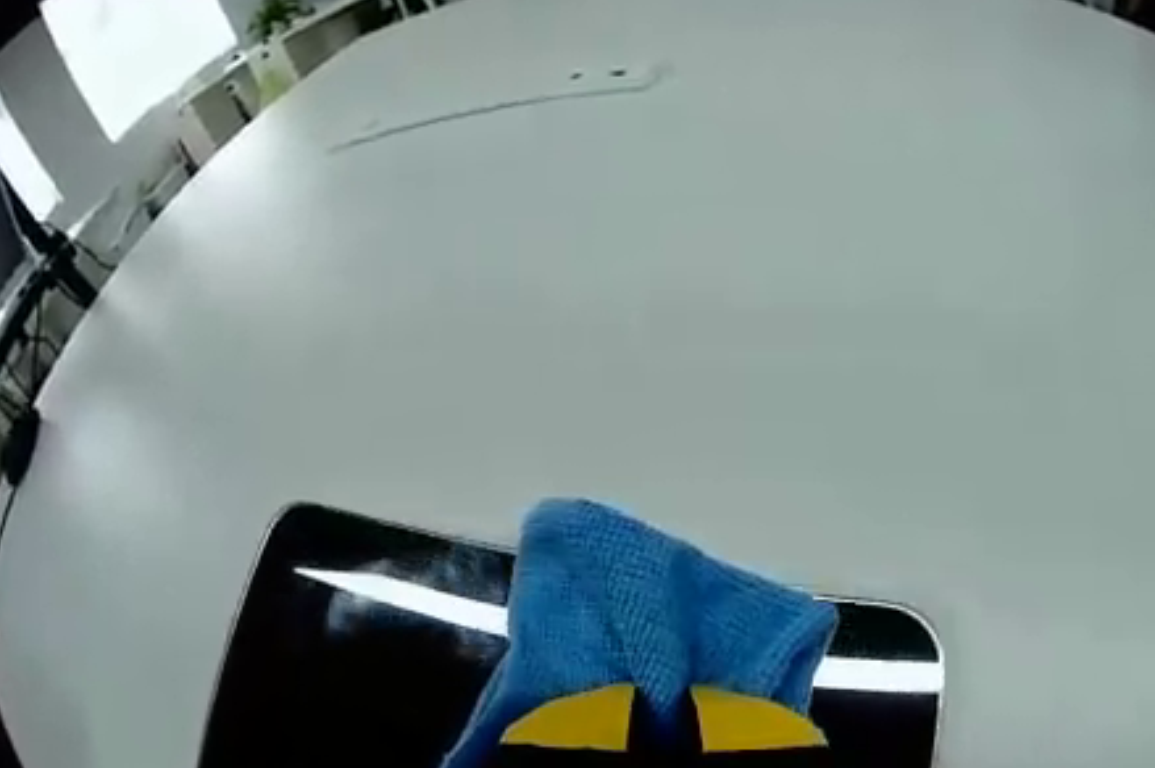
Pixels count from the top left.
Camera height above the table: 5.9 inches
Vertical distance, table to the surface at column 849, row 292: 0.0 inches
